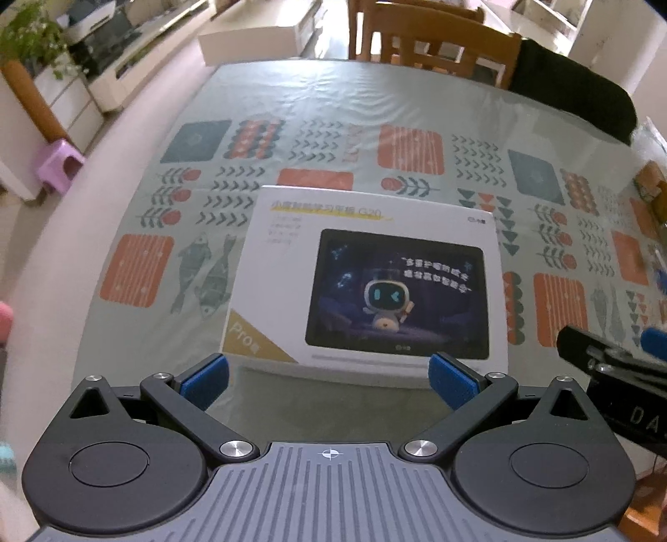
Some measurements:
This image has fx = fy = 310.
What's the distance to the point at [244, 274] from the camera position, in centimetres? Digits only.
26.9
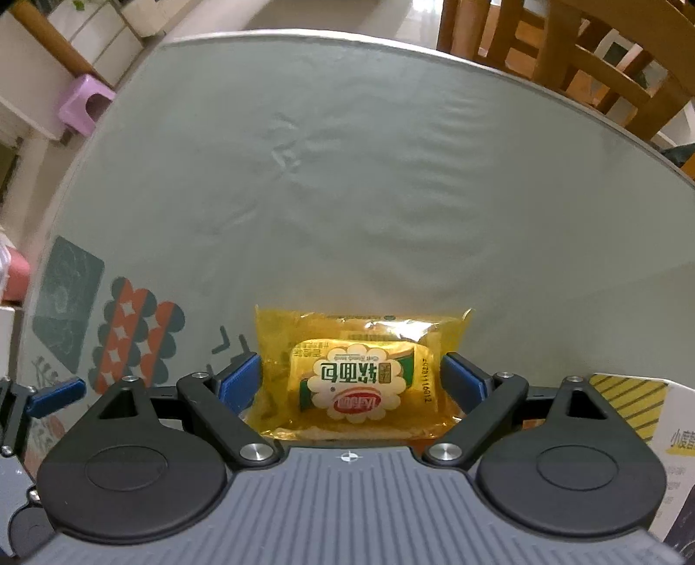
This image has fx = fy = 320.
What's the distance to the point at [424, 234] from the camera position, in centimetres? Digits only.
20.4
